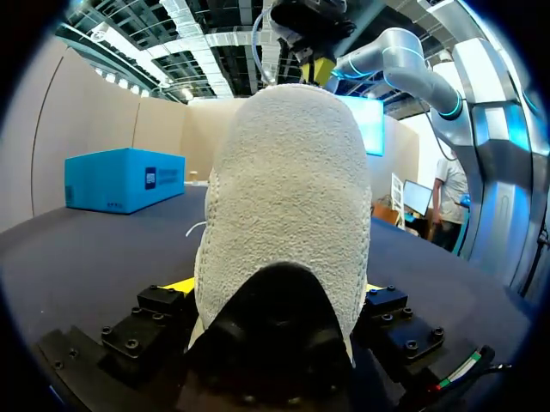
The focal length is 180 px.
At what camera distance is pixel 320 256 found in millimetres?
54

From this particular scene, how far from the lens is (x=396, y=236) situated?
32.1 cm

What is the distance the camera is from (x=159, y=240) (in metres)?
0.210

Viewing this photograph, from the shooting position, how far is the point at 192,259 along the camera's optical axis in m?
0.180

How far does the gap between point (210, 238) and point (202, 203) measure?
45.6 centimetres

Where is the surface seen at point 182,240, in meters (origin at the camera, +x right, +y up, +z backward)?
(-0.124, -0.042, -0.224)

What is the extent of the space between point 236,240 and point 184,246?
18.7 cm

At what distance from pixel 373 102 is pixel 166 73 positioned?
5.476m

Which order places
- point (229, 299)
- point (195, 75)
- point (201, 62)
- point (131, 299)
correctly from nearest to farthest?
1. point (229, 299)
2. point (131, 299)
3. point (201, 62)
4. point (195, 75)

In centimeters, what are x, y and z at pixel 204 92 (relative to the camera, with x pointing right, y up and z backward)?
(-219.4, 377.5, -461.5)

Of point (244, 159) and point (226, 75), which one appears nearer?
point (244, 159)

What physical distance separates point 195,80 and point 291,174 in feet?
20.038

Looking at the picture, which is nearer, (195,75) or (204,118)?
(204,118)

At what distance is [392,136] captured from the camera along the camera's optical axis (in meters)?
1.995

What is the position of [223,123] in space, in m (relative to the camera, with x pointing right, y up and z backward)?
(-0.690, 1.188, -2.209)

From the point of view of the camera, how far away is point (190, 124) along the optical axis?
7.379 ft

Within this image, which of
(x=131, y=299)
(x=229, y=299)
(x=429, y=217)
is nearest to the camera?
(x=229, y=299)

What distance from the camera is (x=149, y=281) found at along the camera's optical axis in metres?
0.124

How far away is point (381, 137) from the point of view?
61.45 inches

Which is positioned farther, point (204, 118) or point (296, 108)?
point (204, 118)

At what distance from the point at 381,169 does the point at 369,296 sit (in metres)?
2.444

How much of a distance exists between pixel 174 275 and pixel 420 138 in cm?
357.2

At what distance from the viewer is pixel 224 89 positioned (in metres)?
4.431
